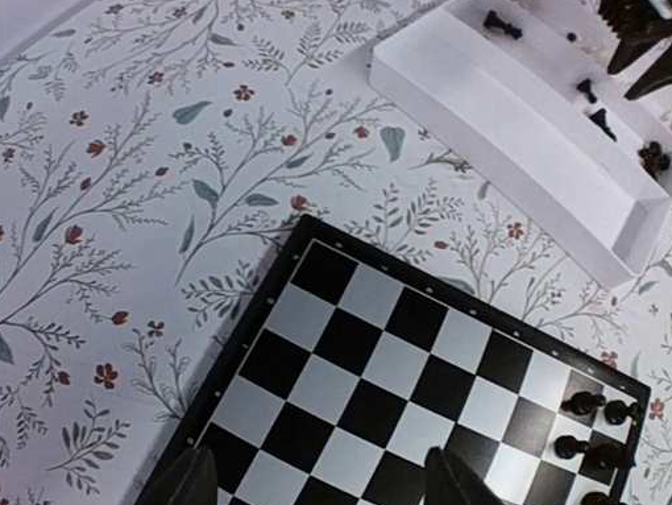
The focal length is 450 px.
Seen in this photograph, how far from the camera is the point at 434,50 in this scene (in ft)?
1.224

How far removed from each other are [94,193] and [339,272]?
19.0 cm

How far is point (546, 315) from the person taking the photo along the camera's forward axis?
0.963 ft

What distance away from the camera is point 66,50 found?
1.139 ft

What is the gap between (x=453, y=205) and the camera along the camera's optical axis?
1.045 ft

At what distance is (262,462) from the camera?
0.753 feet

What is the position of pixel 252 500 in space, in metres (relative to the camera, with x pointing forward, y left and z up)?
(0.221, 0.045, -0.138)

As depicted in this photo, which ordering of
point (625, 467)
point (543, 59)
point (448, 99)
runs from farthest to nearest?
1. point (543, 59)
2. point (448, 99)
3. point (625, 467)

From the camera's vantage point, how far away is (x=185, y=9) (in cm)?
37.4

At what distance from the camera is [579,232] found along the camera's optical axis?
288 millimetres

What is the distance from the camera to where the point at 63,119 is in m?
0.318

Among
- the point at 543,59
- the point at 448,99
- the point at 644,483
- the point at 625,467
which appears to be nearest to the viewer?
the point at 625,467

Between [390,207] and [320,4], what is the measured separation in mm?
227

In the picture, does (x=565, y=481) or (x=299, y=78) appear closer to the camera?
(x=565, y=481)

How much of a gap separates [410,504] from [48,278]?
0.909 feet

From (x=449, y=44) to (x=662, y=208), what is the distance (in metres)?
0.240

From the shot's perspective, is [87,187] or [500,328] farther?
[87,187]

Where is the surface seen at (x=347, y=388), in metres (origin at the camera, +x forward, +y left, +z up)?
(0.249, -0.007, -0.078)

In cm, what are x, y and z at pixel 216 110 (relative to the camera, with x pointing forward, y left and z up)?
(33.1, 9.3, 11.1)

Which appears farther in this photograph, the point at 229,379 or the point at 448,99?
the point at 448,99

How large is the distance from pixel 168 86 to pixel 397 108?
0.623 ft

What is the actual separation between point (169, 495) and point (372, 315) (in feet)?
0.666

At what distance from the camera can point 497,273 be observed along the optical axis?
0.302 meters
